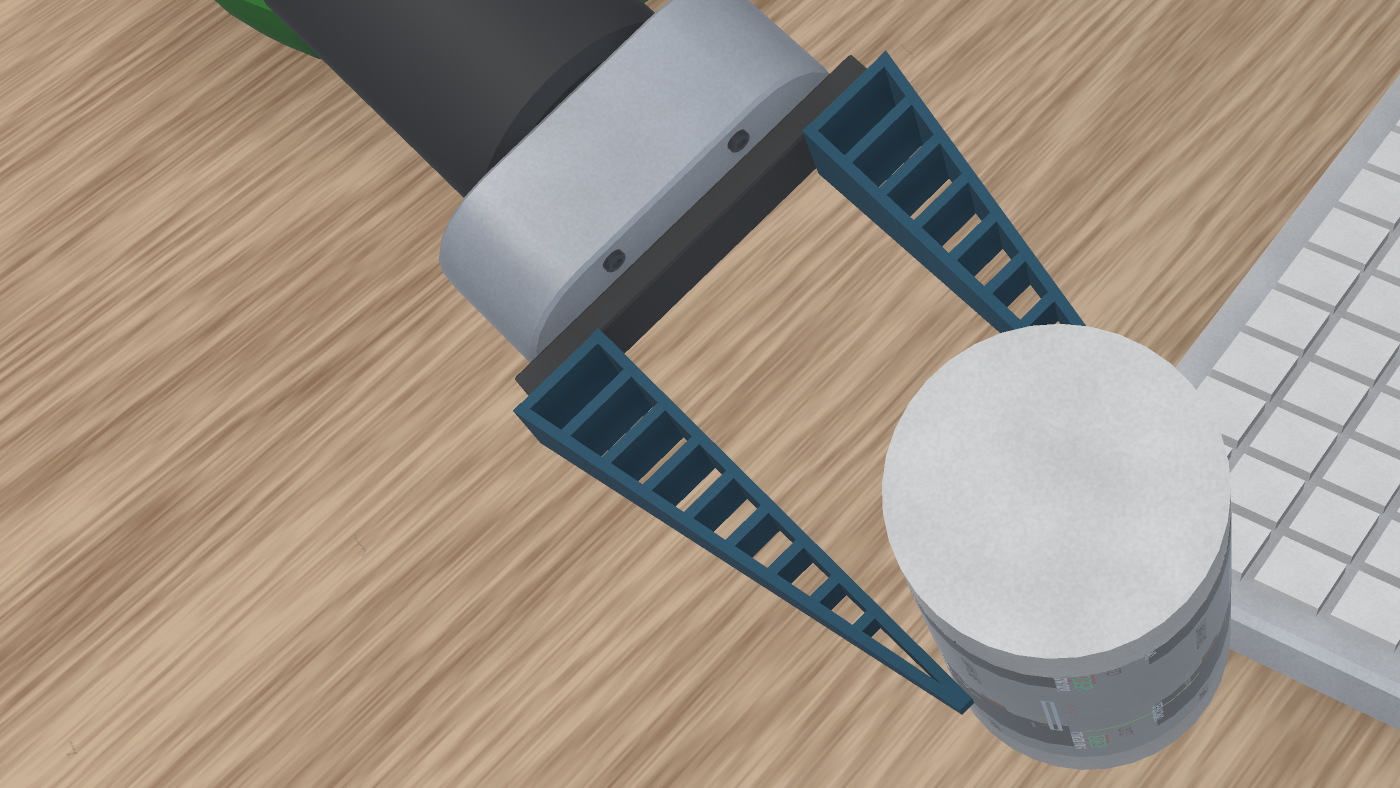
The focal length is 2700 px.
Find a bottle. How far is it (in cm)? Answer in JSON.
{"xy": [1067, 540], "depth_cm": 43.4}
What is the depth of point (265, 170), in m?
0.742
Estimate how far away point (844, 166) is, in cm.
53.2
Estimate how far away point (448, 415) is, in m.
0.677
